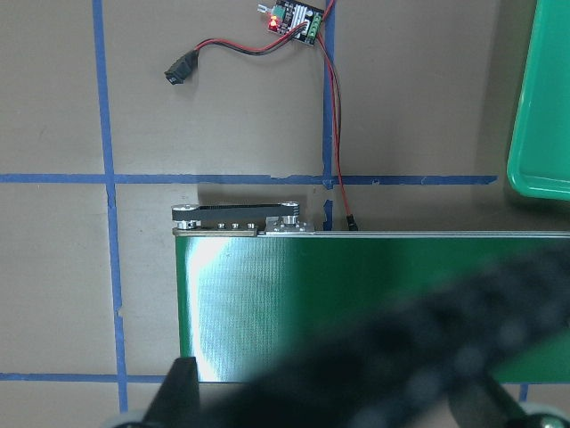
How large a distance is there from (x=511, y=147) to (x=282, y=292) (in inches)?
10.89

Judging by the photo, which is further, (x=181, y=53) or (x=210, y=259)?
(x=181, y=53)

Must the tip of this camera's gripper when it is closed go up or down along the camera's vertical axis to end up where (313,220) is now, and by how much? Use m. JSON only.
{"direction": "up", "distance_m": 0.052}

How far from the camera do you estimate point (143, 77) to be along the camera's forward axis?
43.5 cm

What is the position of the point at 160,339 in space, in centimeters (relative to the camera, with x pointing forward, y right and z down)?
(48.4, -14.8, 14.5)

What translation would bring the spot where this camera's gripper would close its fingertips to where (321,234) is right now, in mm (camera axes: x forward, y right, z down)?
(233, 20, -40)

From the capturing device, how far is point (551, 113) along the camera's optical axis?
0.437 metres

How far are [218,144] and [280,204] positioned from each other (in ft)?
0.326

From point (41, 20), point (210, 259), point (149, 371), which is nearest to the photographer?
point (210, 259)

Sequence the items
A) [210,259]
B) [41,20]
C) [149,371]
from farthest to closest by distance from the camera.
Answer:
[149,371]
[41,20]
[210,259]

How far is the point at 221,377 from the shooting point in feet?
1.348

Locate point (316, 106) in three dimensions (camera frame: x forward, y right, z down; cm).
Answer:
(43.9, 3.1, -11.6)

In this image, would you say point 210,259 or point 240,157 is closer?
point 210,259

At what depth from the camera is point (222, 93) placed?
43.7 centimetres

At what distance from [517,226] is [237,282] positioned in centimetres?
31.5

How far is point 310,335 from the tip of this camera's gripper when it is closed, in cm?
25.1

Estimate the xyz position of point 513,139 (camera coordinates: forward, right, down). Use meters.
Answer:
(0.422, 0.231, -0.078)

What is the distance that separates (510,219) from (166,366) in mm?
429

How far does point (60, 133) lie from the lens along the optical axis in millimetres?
445

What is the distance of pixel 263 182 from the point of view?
1.485 ft

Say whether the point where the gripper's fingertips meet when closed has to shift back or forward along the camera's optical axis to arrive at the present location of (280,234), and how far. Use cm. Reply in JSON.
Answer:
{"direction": "forward", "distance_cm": 23.2}

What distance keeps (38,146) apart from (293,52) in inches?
11.54

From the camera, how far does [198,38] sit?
0.428 m

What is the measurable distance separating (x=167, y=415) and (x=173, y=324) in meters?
0.389

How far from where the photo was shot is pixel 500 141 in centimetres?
44.4

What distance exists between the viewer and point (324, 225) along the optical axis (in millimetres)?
460

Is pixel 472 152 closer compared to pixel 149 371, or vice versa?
pixel 472 152
